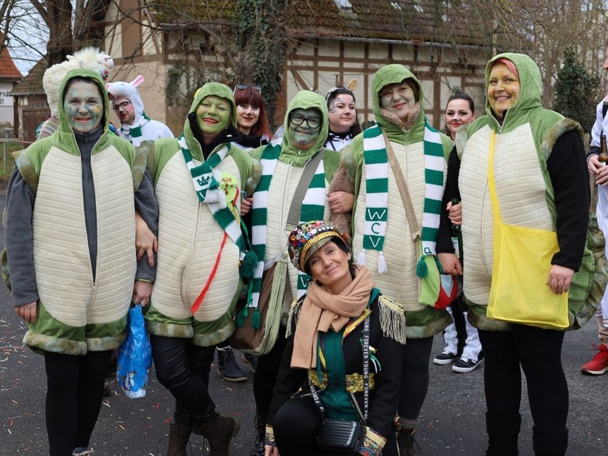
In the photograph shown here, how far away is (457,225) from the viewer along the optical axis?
3600 mm

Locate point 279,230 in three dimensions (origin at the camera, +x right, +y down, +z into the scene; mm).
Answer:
(-118, 10, 3862)

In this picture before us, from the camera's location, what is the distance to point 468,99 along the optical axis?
234 inches

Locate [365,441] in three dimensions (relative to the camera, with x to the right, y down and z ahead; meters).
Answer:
(0.24, 0.84, 3.18)

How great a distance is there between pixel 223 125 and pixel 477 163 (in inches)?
47.3

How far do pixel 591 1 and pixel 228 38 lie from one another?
749 centimetres

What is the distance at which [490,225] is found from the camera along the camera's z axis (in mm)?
3447

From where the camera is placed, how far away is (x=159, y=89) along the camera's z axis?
2155 cm

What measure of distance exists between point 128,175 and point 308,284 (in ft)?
3.12

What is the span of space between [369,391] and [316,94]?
1470mm

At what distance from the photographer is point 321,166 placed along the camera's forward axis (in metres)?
3.89

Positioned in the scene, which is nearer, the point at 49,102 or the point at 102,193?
the point at 102,193

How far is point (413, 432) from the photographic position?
3.70 metres

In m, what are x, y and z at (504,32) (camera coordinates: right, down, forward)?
(4.14, -4.03, 16.59)

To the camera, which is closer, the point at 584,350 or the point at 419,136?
the point at 419,136

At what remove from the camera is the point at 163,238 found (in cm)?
368

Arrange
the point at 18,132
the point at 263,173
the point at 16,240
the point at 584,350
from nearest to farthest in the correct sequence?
the point at 16,240 < the point at 263,173 < the point at 584,350 < the point at 18,132

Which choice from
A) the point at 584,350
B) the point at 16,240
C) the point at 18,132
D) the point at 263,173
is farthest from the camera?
the point at 18,132

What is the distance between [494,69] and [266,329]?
157cm

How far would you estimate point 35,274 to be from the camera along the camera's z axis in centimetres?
341

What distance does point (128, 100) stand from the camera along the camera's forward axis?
544 centimetres

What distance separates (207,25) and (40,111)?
1860cm

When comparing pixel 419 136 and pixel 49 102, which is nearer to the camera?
pixel 419 136
